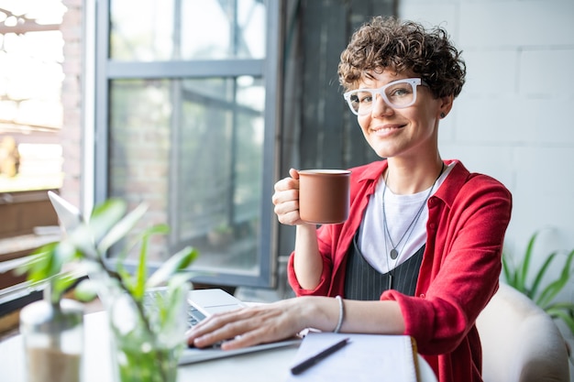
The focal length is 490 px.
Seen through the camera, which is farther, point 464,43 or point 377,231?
point 464,43

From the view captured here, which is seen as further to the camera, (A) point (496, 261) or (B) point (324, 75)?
(B) point (324, 75)

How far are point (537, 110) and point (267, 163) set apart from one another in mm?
1298

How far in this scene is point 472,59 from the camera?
236 centimetres

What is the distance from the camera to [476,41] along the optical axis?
2354mm

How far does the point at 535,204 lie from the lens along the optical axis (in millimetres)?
2344

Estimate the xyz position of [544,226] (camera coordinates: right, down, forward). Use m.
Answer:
(1.23, 0.17, 2.34)

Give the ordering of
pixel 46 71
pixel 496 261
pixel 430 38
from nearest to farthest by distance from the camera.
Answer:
pixel 496 261 < pixel 430 38 < pixel 46 71

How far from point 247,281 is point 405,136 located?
129cm

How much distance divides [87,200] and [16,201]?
0.60 metres

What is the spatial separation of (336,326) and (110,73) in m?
2.03

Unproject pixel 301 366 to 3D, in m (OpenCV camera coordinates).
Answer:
(0.02, 0.28, 0.78)

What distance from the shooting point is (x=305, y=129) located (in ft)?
8.72

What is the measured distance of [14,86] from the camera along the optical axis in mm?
2033

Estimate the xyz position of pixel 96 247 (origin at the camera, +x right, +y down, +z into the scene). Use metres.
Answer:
(-0.22, 0.07, 0.57)

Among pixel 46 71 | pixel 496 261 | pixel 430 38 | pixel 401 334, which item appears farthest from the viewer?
pixel 46 71

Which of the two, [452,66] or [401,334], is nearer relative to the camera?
[401,334]

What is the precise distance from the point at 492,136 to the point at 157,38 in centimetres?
174

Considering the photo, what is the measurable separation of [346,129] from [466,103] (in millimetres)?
608

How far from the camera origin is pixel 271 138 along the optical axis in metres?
2.31

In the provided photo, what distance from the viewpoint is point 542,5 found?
7.48ft

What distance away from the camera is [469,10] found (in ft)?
7.72

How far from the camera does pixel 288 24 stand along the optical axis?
255cm
